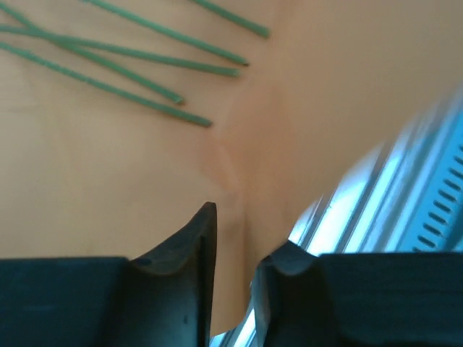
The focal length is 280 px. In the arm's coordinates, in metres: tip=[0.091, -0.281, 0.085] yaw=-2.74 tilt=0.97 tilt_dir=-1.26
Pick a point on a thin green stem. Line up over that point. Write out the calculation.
Thin green stem: at (124, 14)
Where the gripper would land: (221, 206)
Gap right in the image ≈ -0.076 m
Gap up in the image ≈ 0.152 m
Image right, in the arm's axes = (cos(yaw), sin(yaw)) = (cos(-2.74), sin(-2.74)) = (-0.920, -0.391)
Image up, in the arm's axes = (-sin(yaw), cos(yaw)) = (0.391, -0.920)
Move = gap right × image right + gap up × image up = -0.076 × (-0.920, -0.391) + 0.152 × (0.391, -0.920) = (0.129, -0.110) m
Goal = tip + move = (0.091, -0.281) + (0.129, -0.110) = (0.220, -0.391) m
Length of the move = √(0.129² + (-0.110)²) = 0.170 m
Lined up already (within 0.02 m)? 0.170 ≥ 0.02, so no
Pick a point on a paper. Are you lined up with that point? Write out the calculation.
Paper: at (105, 175)
Where the gripper would land: (221, 206)
Gap right in the image ≈ -0.087 m
Gap up in the image ≈ 0.024 m
Image right, in the arm's axes = (cos(yaw), sin(yaw)) = (cos(-2.74), sin(-2.74)) = (-0.920, -0.391)
Image up, in the arm's axes = (-sin(yaw), cos(yaw)) = (0.391, -0.920)
Move = gap right × image right + gap up × image up = -0.087 × (-0.920, -0.391) + 0.024 × (0.391, -0.920) = (0.089, 0.012) m
Goal = tip + move = (0.091, -0.281) + (0.089, 0.012) = (0.180, -0.269) m
Length of the move = √(0.089² + 0.012²) = 0.090 m
Lined up (within 0.02 m)? 0.090 ≥ 0.02, so no
